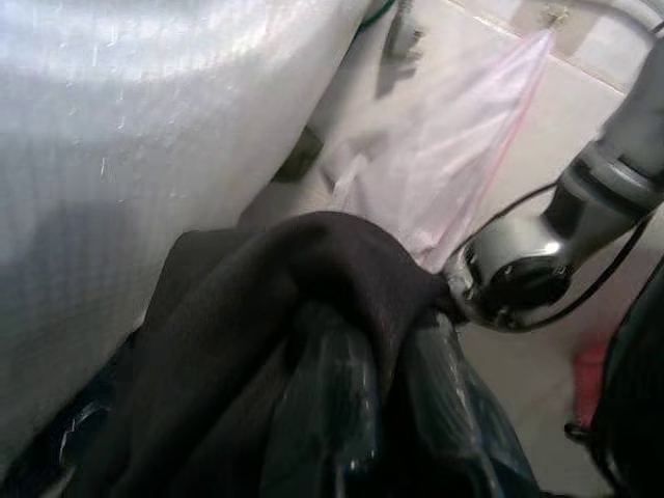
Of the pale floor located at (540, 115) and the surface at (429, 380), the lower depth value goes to the surface at (429, 380).
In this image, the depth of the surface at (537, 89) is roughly 45 centimetres.
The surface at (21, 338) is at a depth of 17 centimetres.
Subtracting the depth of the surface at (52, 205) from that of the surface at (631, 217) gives 12 centimetres.
